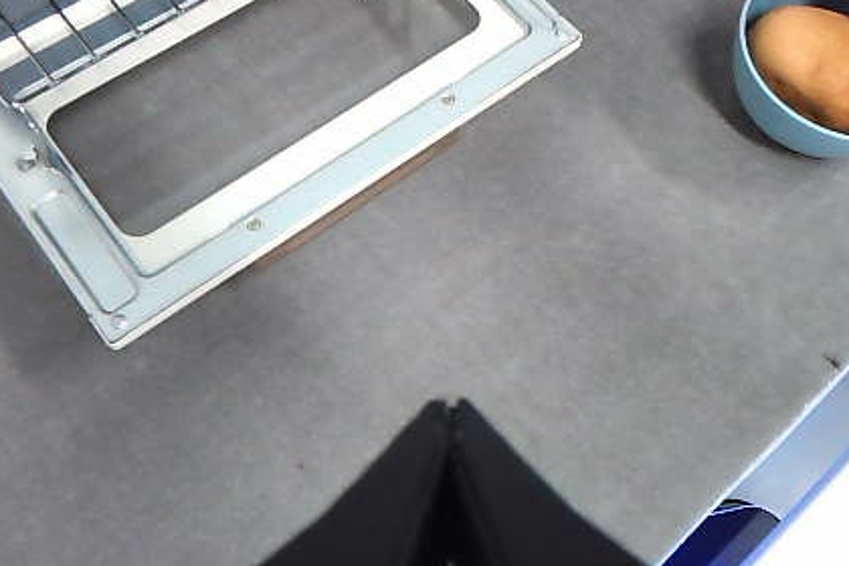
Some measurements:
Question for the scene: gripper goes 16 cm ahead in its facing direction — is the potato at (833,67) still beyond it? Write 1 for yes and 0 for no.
1
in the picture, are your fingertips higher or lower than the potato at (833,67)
lower
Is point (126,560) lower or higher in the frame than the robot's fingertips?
lower
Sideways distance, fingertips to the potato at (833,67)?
20.3 cm right
